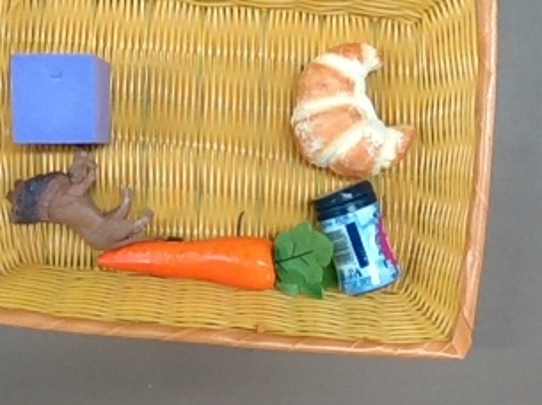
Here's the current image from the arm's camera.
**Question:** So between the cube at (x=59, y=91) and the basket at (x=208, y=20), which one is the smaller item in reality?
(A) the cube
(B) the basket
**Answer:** A

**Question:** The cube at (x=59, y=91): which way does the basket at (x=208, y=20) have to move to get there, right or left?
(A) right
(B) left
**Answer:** B

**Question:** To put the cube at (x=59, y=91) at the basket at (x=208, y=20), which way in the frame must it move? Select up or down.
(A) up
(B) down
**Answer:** A

